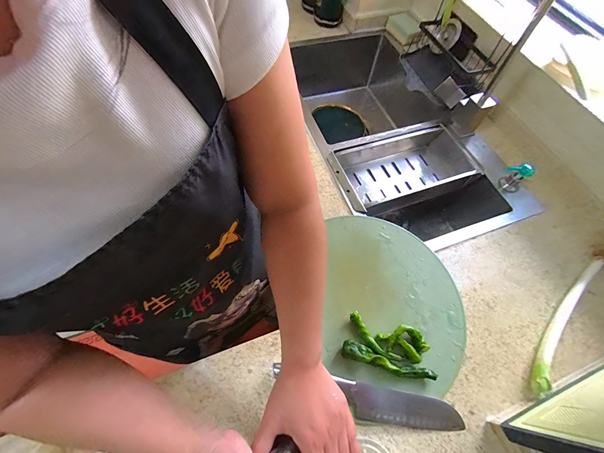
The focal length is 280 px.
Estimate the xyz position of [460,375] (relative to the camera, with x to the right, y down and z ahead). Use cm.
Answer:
(25.7, 24.2, 44.9)

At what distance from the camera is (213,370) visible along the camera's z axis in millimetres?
431

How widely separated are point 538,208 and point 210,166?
0.71 m

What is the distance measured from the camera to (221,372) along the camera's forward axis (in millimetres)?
431

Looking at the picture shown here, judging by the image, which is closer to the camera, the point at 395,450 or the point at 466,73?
the point at 395,450

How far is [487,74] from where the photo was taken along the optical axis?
2.239 ft

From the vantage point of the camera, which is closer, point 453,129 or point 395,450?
point 395,450

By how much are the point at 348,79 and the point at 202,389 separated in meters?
1.08

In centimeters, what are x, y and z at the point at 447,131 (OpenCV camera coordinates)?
(36.7, -24.1, 70.2)

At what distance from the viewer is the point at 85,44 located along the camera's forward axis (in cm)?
12.6

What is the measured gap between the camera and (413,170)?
28.12 inches

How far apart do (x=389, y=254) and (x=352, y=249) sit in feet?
0.24

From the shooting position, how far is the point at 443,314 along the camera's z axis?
494 millimetres

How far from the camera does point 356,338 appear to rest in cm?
45.7

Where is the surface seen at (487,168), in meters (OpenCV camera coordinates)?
(0.438, -0.137, 0.655)

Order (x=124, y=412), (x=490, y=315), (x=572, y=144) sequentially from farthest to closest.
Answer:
(x=572, y=144), (x=490, y=315), (x=124, y=412)

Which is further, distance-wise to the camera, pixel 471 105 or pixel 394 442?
pixel 471 105

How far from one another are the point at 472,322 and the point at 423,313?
86 mm

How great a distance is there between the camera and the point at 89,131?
14.4 cm

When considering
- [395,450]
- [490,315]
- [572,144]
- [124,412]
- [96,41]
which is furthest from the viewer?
[572,144]

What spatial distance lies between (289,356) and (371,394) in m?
0.18

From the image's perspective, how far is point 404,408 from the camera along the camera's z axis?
0.41 m

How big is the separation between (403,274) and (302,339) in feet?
0.94
